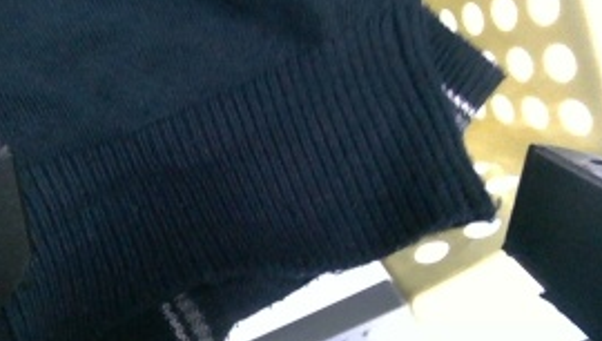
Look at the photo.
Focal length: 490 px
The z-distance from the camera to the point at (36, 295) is 12.7 cm.
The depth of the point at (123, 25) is 15.3 cm.
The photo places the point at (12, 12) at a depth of 14.6 cm.
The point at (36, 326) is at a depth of 12.4 cm.
